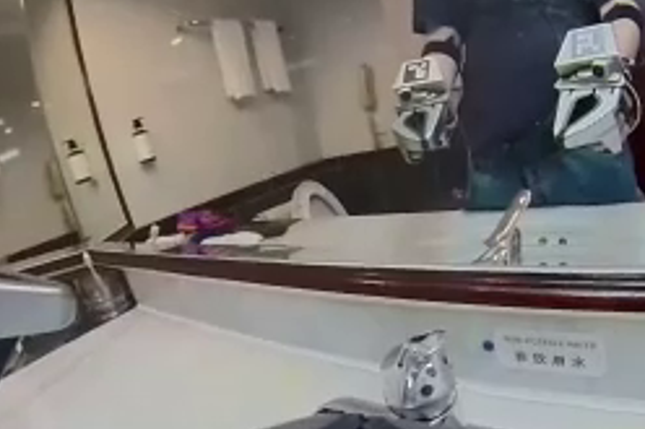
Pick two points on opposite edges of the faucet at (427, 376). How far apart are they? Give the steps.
Physical size ≈ 5.2 cm
Edges: (384, 380), (454, 375)
Apparent size = sqrt((454 - 384)^2 + (380 - 375)^2) = 70 px
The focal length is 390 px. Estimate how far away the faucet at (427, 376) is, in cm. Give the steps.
Depth = focal length * physical size / apparent size = 390 * 5.2 / 70 = 29.0 cm
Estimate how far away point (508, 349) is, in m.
0.345
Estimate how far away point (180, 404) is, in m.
0.443
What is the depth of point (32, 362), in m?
0.613
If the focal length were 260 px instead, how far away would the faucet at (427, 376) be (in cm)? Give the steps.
Depth = focal length * physical size / apparent size = 260 * 5.2 / 70 = 19.3 cm
